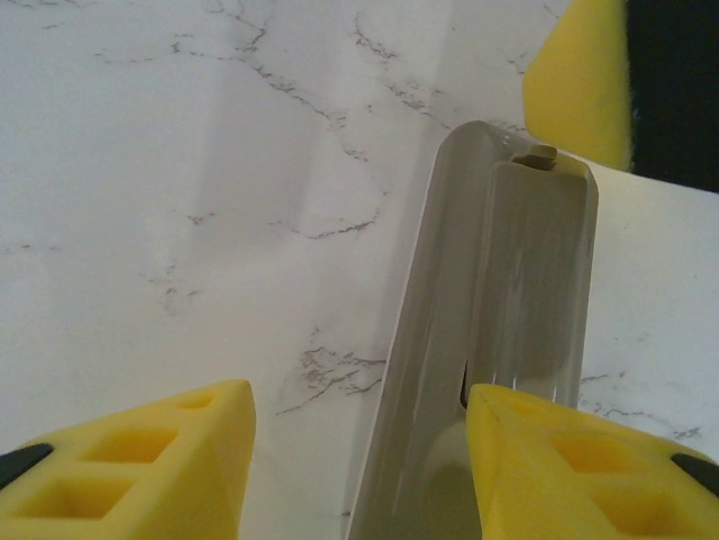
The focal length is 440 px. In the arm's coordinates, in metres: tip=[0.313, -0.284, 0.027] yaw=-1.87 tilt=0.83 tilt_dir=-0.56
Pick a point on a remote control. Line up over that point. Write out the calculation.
Remote control: pixel (494, 315)
Spot straight below the gripper: (344, 403)
Error right in the image ≈ 0.030 m
Error up in the image ≈ 0.021 m
Image right, in the arm's axes = (cos(yaw), sin(yaw)) = (cos(-1.87), sin(-1.87)) = (-0.295, -0.956)
Image up, in the arm's axes = (-sin(yaw), cos(yaw)) = (0.956, -0.295)
Move = error right × image right + error up × image up = 0.030 × (-0.295, -0.956) + 0.021 × (0.956, -0.295) = (0.011, -0.035) m
New position = tip + move = (0.313, -0.284) + (0.011, -0.035) = (0.324, -0.319) m
Distance to move = √(0.011² + (-0.035)²) = 0.037 m
Lined up already (within 0.02 m)? 0.037 ≥ 0.02, so no
